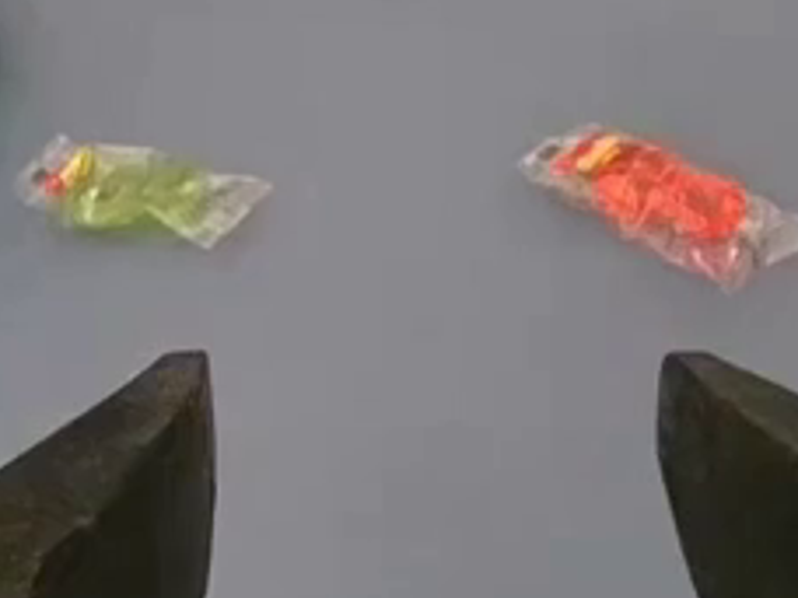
Quick question, how long is the candy at (719,232)? In metres, please. Digits only.
0.074
